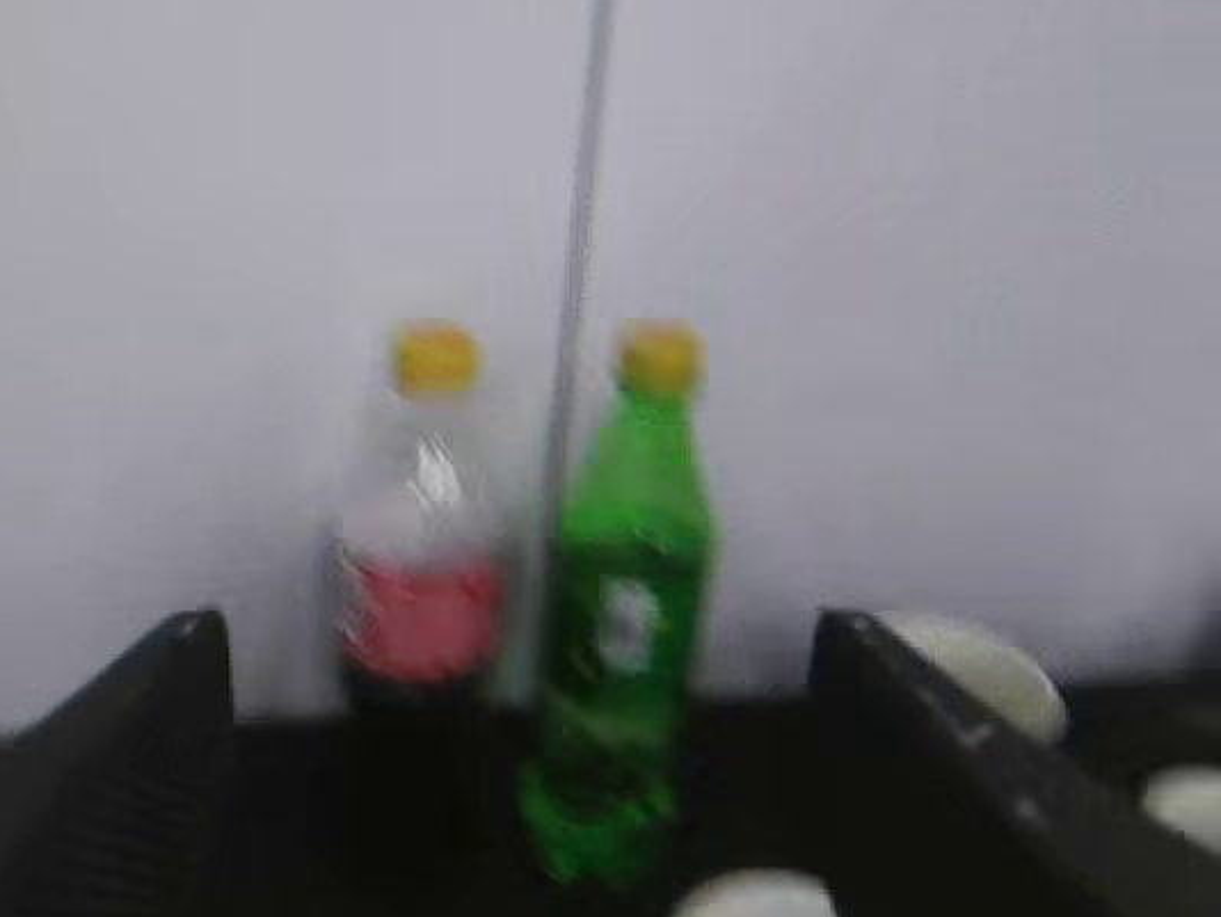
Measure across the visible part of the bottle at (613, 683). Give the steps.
Real size ≈ 24.9 cm
Edge pixels: (586, 880), (665, 323)
Apparent size = √((665 - 586)² + (880 - 323)²) = 563 px
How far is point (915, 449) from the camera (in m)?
0.582
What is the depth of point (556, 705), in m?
0.495
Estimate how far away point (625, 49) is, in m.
0.477
